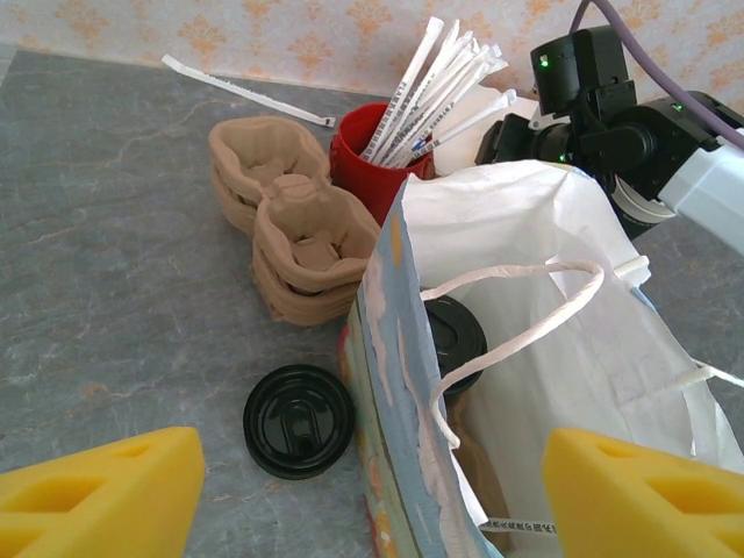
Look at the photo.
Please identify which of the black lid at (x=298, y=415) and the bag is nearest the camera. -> The bag.
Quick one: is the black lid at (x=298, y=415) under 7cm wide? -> No.
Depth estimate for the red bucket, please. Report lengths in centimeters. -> 46.3cm.
